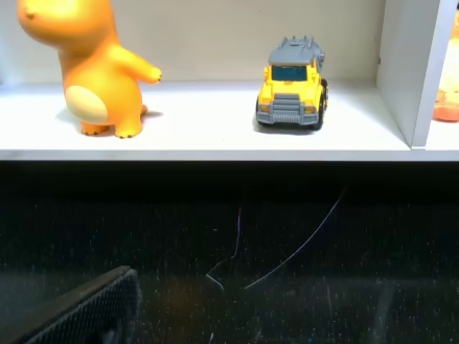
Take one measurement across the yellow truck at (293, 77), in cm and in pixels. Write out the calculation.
Actual span ~ 7.8 cm
Edge pixels: (290, 124), (297, 39)
Span in pixels = sqrt((297 - 290)**2 + (124 - 39)**2) = 85 px
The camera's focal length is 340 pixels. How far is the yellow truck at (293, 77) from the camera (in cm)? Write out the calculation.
Distance from the camera = focal length * actual span / span in pixels = 340 * 7.8 / 85 = 31.2 cm
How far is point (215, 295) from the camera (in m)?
0.288
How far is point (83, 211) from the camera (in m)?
0.393
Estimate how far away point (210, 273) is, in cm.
30.9
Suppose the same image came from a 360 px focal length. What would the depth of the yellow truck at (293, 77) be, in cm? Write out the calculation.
Distance from the camera = focal length * actual span / span in pixels = 360 * 7.8 / 85 = 33.0 cm
